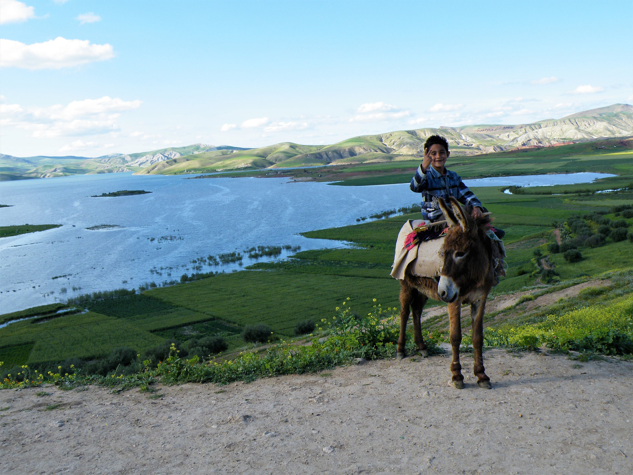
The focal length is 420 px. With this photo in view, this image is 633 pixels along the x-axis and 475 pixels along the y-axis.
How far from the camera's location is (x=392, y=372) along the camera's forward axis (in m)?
8.49

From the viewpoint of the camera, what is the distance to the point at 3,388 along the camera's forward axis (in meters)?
9.21

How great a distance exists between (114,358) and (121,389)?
25.1 meters

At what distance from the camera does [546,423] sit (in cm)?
601

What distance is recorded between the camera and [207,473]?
5301 millimetres

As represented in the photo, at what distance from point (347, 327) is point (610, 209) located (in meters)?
73.7

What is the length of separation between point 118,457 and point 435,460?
430 centimetres

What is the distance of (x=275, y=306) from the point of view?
42.5 m

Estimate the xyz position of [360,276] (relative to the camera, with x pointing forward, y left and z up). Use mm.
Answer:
(52594, -5512, -4850)

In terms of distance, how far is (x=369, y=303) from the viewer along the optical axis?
4069 cm

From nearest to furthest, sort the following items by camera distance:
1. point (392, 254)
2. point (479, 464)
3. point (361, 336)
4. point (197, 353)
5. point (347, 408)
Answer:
point (479, 464)
point (347, 408)
point (361, 336)
point (197, 353)
point (392, 254)

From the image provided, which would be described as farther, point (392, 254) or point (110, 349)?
point (392, 254)

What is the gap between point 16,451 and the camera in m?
6.08

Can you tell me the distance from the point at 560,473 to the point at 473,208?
3780 mm

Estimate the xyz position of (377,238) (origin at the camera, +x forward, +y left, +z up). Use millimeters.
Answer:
(72250, -10568, -187)

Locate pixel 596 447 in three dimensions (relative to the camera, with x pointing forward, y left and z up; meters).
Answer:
(5.36, -3.60, -2.70)

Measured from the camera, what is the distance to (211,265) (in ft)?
209

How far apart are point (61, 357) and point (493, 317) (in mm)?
32019

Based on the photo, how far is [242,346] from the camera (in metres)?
31.7

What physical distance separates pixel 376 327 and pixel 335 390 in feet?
9.17

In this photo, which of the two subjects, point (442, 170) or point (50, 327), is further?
point (50, 327)

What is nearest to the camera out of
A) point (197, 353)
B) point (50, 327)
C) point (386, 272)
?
point (197, 353)

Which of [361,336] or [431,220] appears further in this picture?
[361,336]
